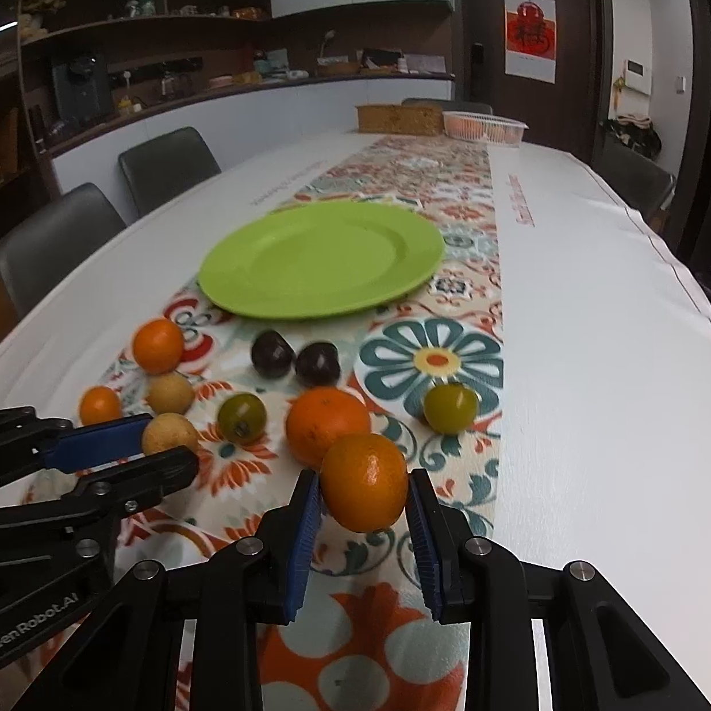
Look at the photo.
the on-screen vertical direction for getting the wicker box at (375, 119) to the green plate at (334, 257) is down
toward the wicker box at (375, 119), the camera-relative depth direction for the orange at (362, 475): farther
Considering only the image's vertical axis, the way the dark fruit at (318, 360) lies from the wicker box at (375, 119) is down.
Pushing the dark fruit at (318, 360) to the green plate at (334, 257) moves it, in depth from the camera, farther
Considering only the image's vertical axis, the way the orange at (362, 475) lies from the wicker box at (375, 119) is down.
